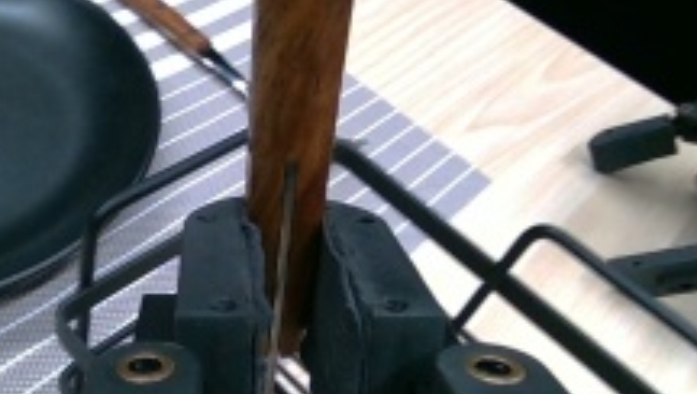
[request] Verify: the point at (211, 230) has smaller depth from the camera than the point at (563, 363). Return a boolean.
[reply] true
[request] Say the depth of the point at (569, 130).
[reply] ~425 millimetres
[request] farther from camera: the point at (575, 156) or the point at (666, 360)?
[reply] the point at (575, 156)
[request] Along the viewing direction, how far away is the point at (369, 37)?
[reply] ~429 millimetres
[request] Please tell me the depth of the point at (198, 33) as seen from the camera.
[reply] ~364 millimetres
